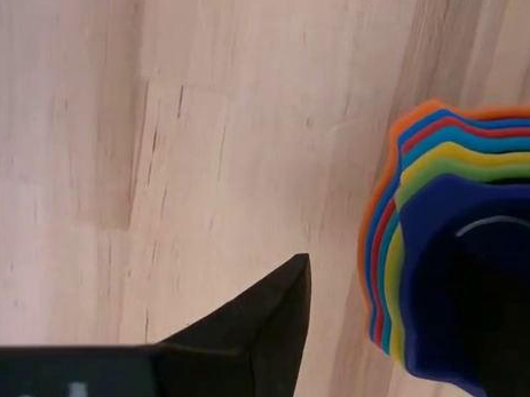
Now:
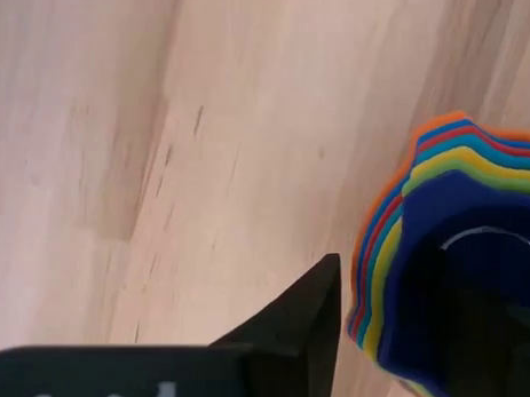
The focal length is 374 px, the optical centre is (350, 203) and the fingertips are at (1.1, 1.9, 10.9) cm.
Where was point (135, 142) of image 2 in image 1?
[118, 132]
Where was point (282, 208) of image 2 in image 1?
[275, 185]
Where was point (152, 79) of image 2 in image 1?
[128, 64]
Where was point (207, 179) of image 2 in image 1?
[196, 160]
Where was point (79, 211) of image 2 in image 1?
[74, 204]
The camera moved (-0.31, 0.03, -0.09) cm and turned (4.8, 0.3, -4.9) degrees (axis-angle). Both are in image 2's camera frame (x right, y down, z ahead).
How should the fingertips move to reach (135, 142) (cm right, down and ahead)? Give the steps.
Same point in image 1: (118, 132)
Lens distortion: small, but the shift is too small to rely on once the turn is undone
Estimated depth ≈ 15.0 cm
Right of the camera = (x − centre x) × depth ÷ focal length = (135 − 350) × 15.0 ÷ 374 = -8.6 cm
Down from the camera = (y − centre y) × depth ÷ focal length = (142 − 203) × 15.0 ÷ 374 = -2.4 cm
Offset = (right, down, depth) − fingertips = (-8.6, -2.4, 15.0) − (1.1, 1.9, 10.9) = (-9.7, -4.3, 4.1) cm
Would the fingertips close on that exact spot? no
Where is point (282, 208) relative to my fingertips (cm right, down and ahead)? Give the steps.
Same point in image 1: (275, 185)
Lens distortion: small
With the camera's turn undone = (275, 185) rotated by (-4.8, -0.3, 4.9) degrees = (274, 210)
Shift in x = 274 − 282 = -8 px, too small to triangulate
Estimated depth ≈ 14.6 cm
Right of the camera = (x − centre x) × depth ÷ focal length = (282 − 350) × 14.6 ÷ 374 = -2.7 cm
Down from the camera = (y − centre y) × depth ÷ focal length = (208 − 203) × 14.6 ÷ 374 = 0.2 cm
Offset = (right, down, depth) − fingertips = (-2.7, 0.2, 14.6) − (1.1, 1.9, 10.9) = (-3.8, -1.7, 3.7) cm
Would the fingertips close on that exact spot? no
